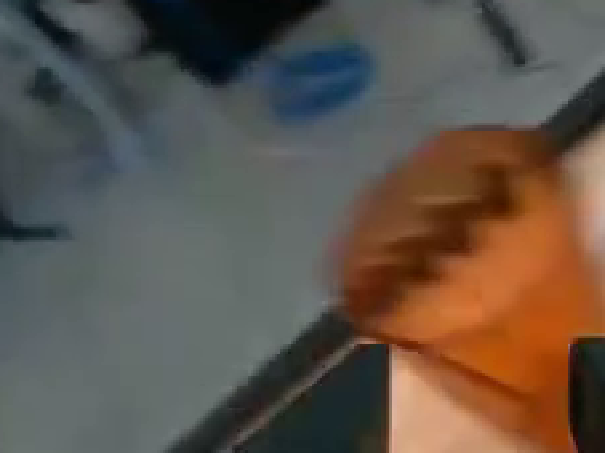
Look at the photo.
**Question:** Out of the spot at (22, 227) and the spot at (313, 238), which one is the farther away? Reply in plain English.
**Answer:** the spot at (22, 227)

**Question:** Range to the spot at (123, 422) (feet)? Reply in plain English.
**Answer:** Maybe 7.0 ft.

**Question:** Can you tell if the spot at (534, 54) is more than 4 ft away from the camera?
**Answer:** yes

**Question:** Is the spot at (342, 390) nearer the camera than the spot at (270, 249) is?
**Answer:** yes

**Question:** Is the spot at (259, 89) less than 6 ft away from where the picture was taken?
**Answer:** no

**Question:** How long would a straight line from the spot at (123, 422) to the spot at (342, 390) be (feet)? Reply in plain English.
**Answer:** I get 7.0 ft.

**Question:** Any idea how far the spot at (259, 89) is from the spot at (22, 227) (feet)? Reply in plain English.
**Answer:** Looks like 3.1 ft.

